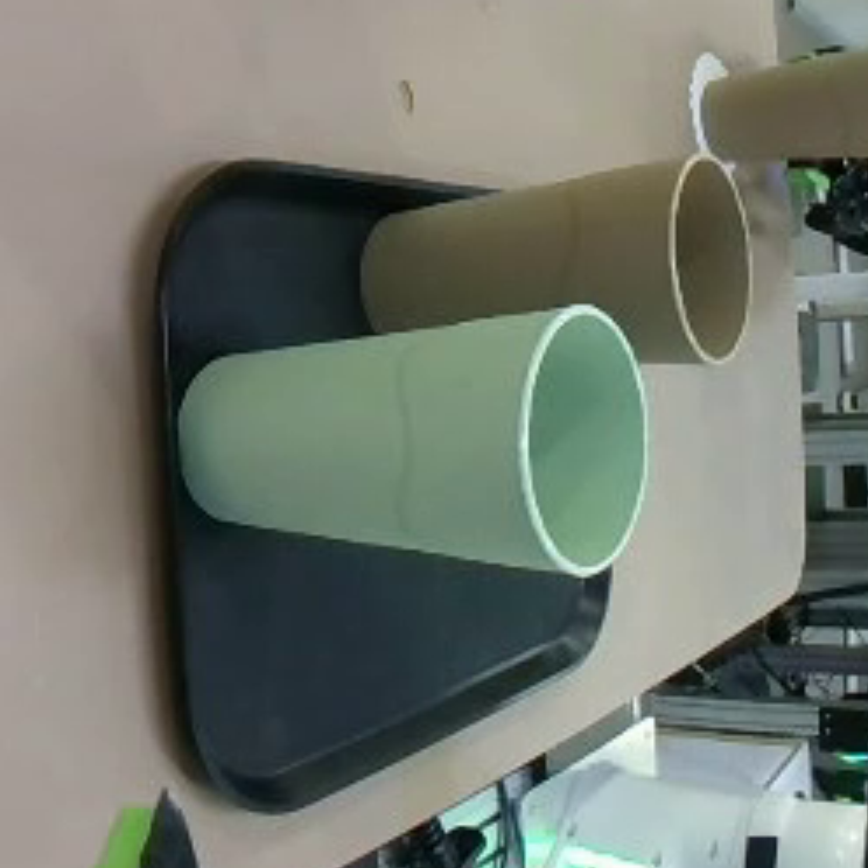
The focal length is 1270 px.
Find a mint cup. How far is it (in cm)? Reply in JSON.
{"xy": [481, 442], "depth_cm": 37.8}
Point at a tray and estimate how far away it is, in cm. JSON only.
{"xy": [334, 656], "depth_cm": 53.5}
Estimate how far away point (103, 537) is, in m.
0.432
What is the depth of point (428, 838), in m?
0.799
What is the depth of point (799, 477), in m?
1.085
